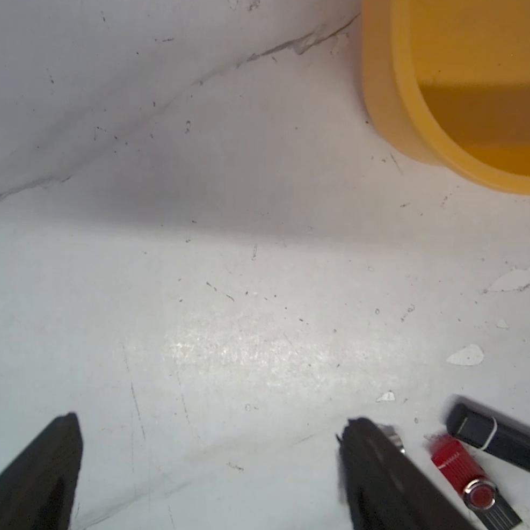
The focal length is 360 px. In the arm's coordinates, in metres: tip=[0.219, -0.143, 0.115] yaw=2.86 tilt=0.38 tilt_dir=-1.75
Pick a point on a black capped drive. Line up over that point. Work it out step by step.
Black capped drive: pixel (504, 440)
Where the gripper would land: (225, 314)
Offset right in the image ≈ 0.143 m
Offset up in the image ≈ -0.060 m
Image right, in the arm's axes = (cos(yaw), sin(yaw)) = (cos(2.86), sin(2.86)) = (-0.961, 0.278)
Image up, in the arm's axes = (-sin(yaw), cos(yaw)) = (-0.278, -0.961)
Move = offset right × image right + offset up × image up = 0.143 × (-0.961, 0.278) + (-0.060) × (-0.278, -0.961) = (-0.121, 0.097) m
New position = tip + move = (0.219, -0.143) + (-0.121, 0.097) = (0.098, -0.046) m
Length of the move = √((-0.121)² + 0.097²) = 0.155 m
Lined up to begin with (within 0.02 m)? 0.155 ≥ 0.02, so no
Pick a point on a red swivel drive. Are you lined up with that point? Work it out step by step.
Red swivel drive: pixel (472, 485)
Where the gripper would land: (225, 314)
Offset right in the image ≈ 0.128 m
Offset up in the image ≈ -0.083 m
Image right, in the arm's axes = (cos(yaw), sin(yaw)) = (cos(2.86), sin(2.86)) = (-0.961, 0.278)
Image up, in the arm's axes = (-sin(yaw), cos(yaw)) = (-0.278, -0.961)
Move = offset right × image right + offset up × image up = 0.128 × (-0.961, 0.278) + (-0.083) × (-0.278, -0.961) = (-0.100, 0.115) m
New position = tip + move = (0.219, -0.143) + (-0.100, 0.115) = (0.119, -0.028) m
Length of the move = √((-0.100)² + 0.115²) = 0.152 m
Lined up (within 0.02 m)? 0.152 ≥ 0.02, so no
